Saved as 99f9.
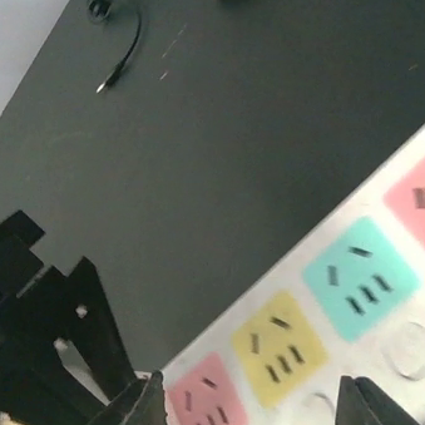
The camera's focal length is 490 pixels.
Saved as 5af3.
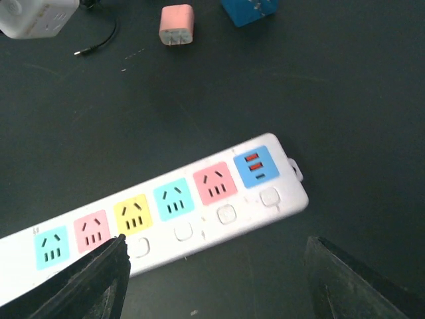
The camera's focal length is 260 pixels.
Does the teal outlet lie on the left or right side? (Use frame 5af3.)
left
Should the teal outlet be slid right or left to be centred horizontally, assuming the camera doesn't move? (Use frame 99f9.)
left
